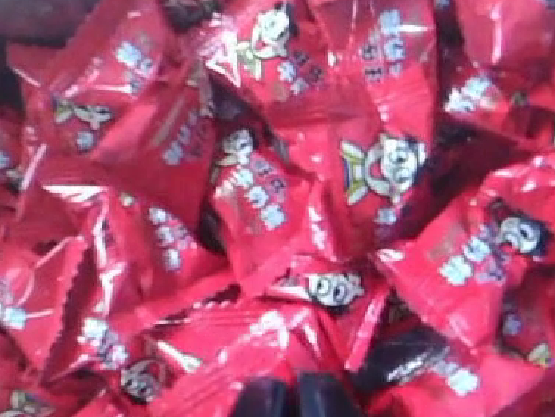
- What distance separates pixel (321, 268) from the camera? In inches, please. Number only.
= 5
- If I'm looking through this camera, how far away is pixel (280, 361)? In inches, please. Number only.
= 5
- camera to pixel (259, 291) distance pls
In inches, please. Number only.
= 6
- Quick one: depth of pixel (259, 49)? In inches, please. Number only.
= 6
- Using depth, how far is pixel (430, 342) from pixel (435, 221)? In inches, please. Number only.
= 1
